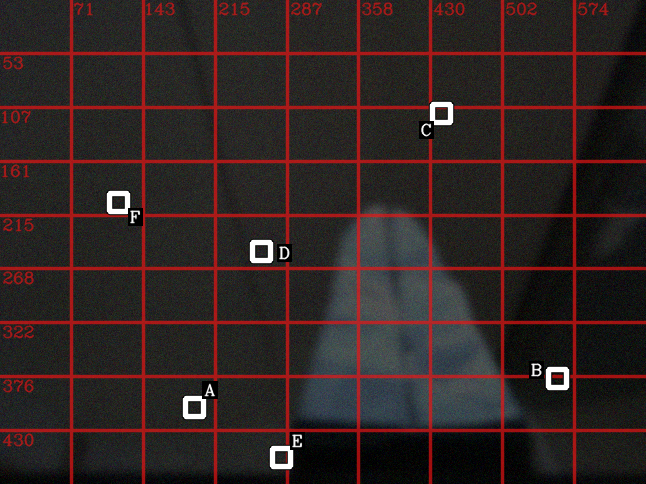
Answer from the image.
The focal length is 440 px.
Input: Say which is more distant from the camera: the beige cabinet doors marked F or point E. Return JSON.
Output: {"estimate": "point E"}
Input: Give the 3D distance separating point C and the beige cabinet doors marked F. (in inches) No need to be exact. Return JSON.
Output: {"estimate_in": 18}
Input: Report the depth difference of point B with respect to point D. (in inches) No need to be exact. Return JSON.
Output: {"estimate_in": 9}
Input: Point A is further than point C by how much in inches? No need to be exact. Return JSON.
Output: {"estimate_in": 18}
